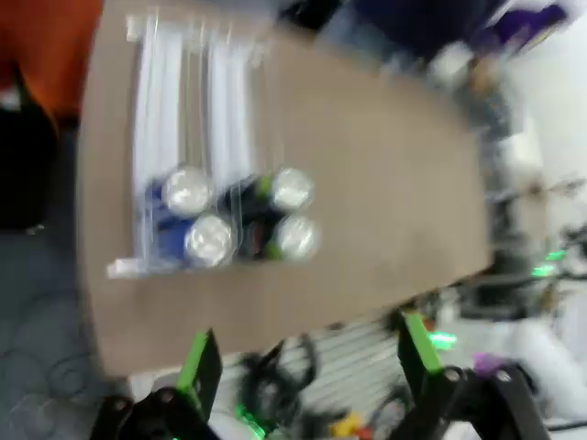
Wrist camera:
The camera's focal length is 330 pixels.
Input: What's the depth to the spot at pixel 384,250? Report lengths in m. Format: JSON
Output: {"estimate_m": 0.698}
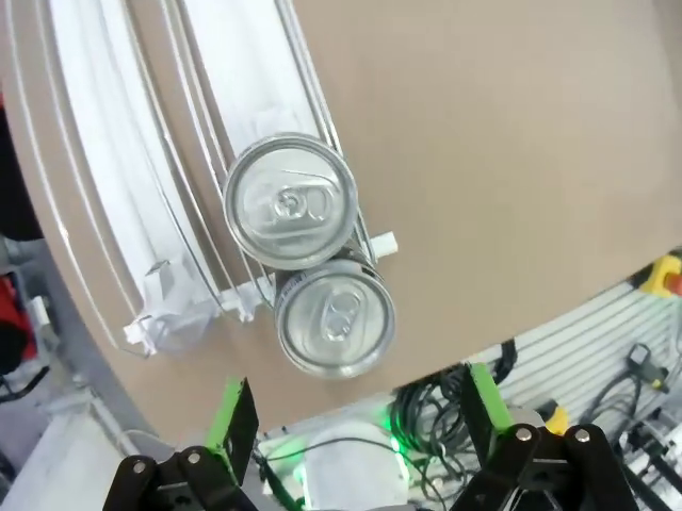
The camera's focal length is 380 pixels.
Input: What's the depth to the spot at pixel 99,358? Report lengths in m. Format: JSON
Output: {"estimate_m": 1.229}
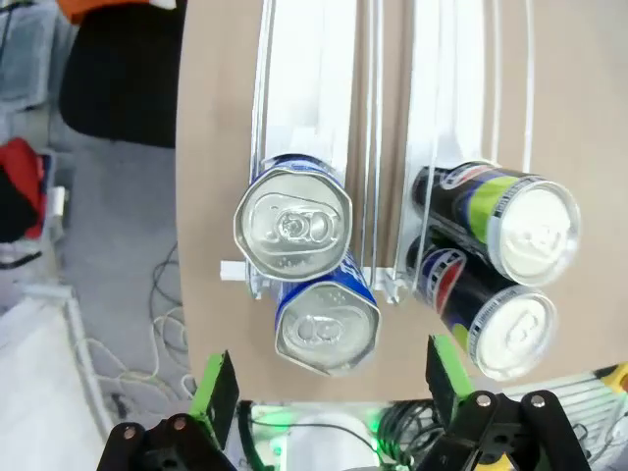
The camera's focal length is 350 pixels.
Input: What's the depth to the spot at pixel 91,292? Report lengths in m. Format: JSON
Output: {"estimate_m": 1.237}
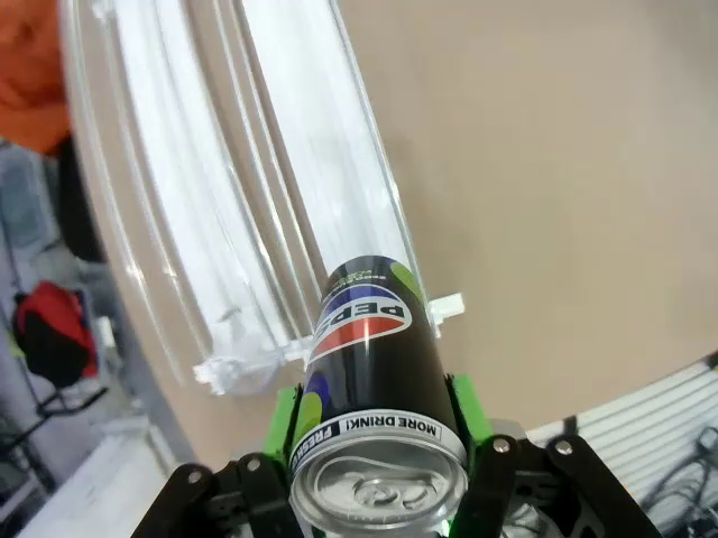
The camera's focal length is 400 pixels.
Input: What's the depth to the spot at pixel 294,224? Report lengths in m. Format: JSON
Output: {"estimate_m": 0.315}
